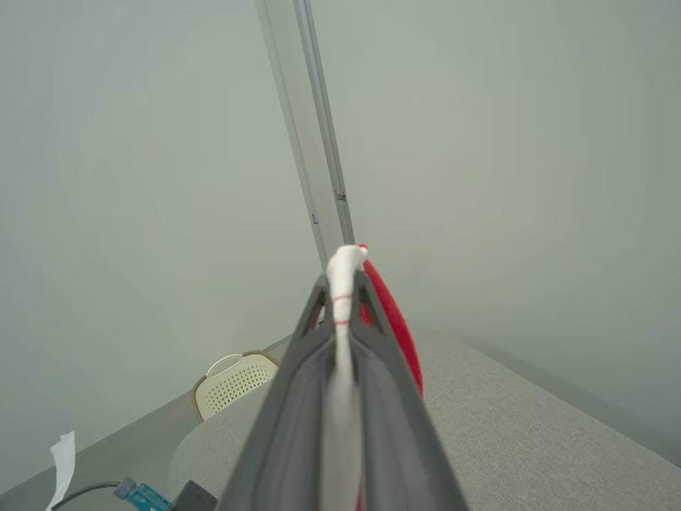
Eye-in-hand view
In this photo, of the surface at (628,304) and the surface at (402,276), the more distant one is the surface at (402,276).
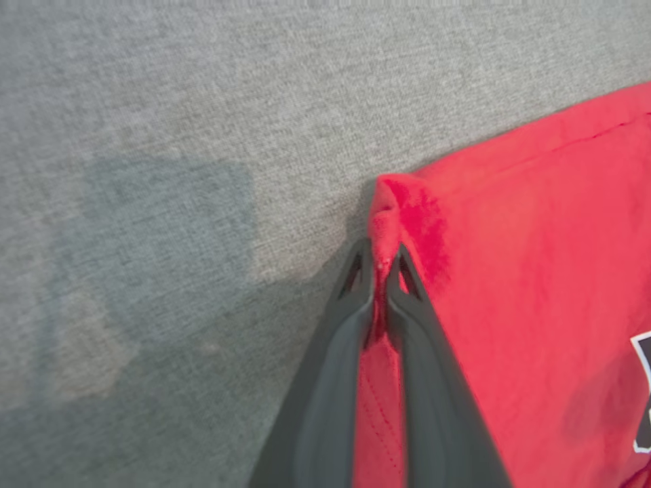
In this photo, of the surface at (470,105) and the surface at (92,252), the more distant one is the surface at (470,105).
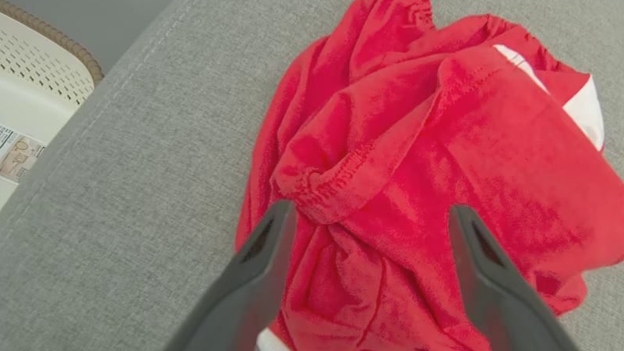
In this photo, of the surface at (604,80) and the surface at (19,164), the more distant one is the surface at (19,164).
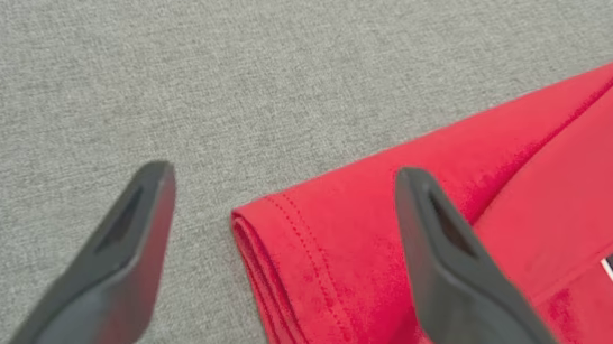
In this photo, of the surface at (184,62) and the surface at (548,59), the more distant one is the surface at (548,59).
